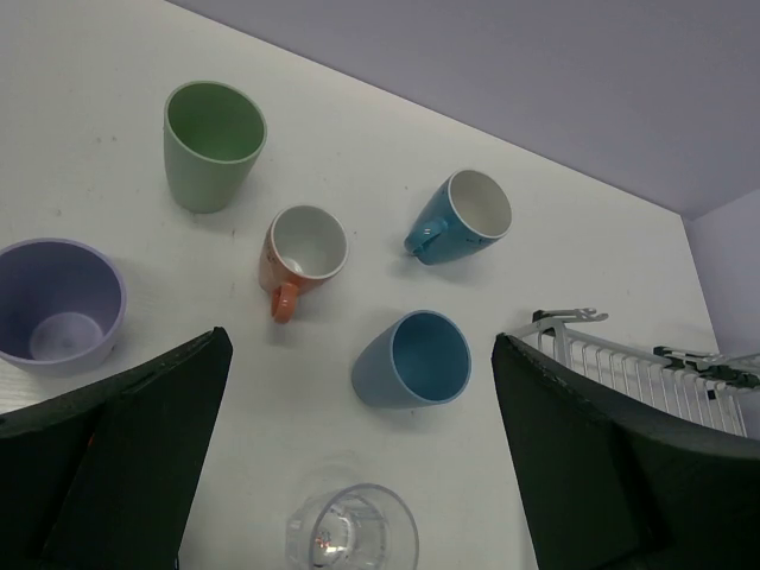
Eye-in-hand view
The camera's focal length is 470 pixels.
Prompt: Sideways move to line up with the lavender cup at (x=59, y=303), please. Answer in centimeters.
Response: Left 23.4 cm.

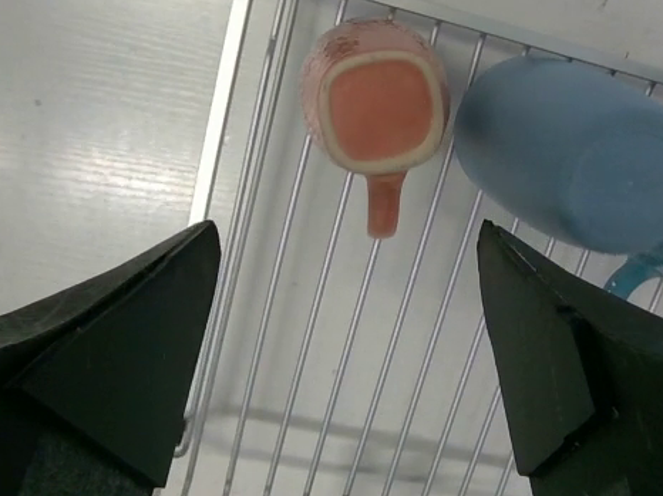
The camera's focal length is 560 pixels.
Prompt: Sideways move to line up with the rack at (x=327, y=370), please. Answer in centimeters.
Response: Left 2.0 cm.

